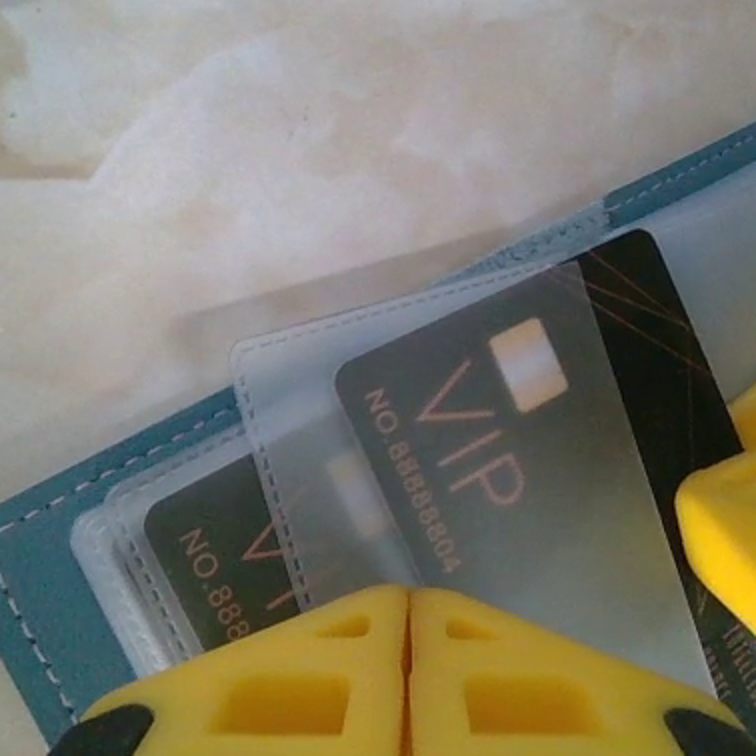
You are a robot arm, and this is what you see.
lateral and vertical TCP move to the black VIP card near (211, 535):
Left: 2.3 cm and up: 1.2 cm.
